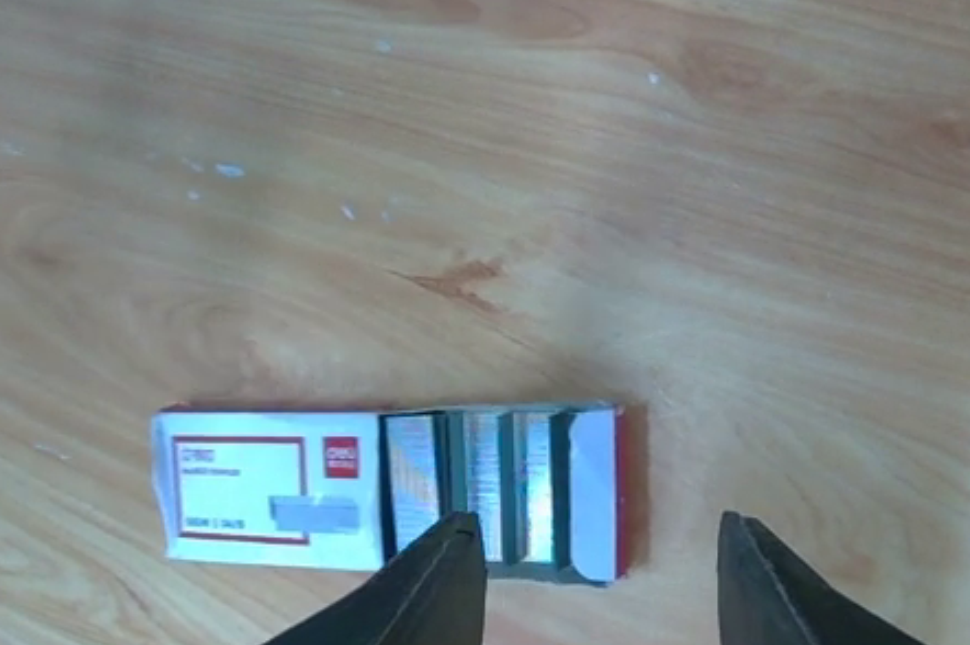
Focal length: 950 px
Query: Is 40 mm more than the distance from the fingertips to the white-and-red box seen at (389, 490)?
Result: nope
